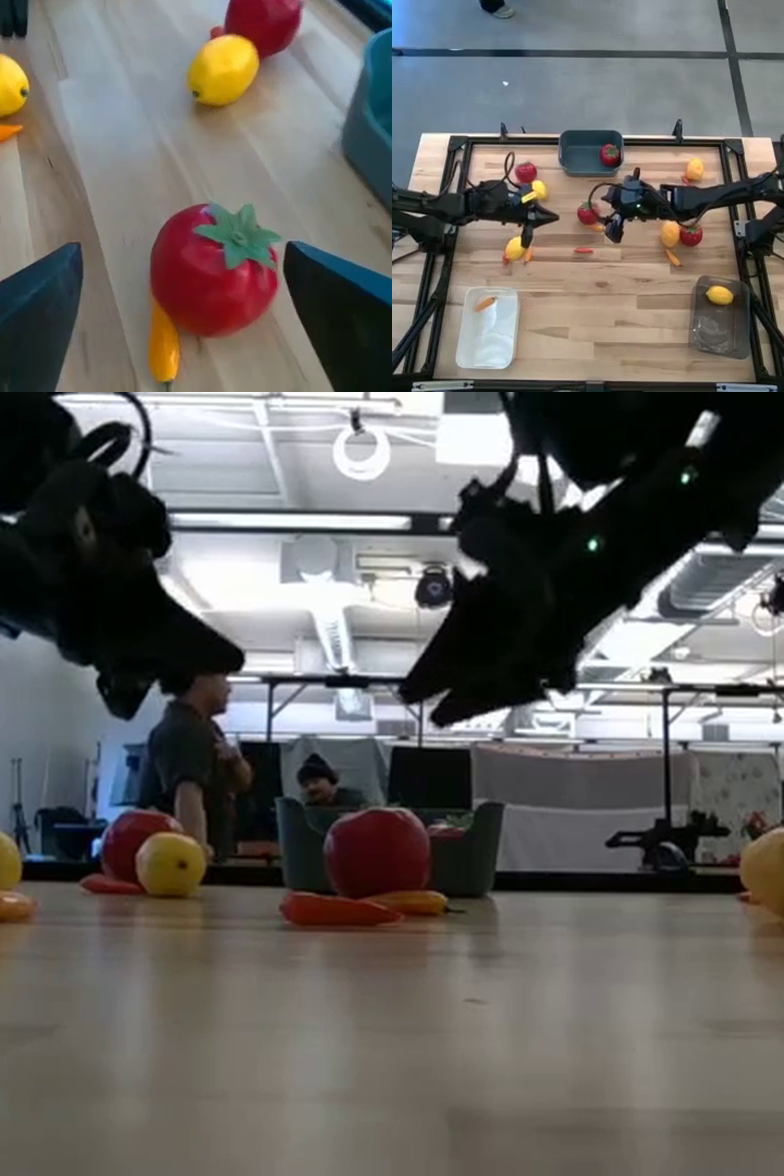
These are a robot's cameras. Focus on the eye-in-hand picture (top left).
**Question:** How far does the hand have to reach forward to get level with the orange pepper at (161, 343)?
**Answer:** 0.059 m along the approach axis.

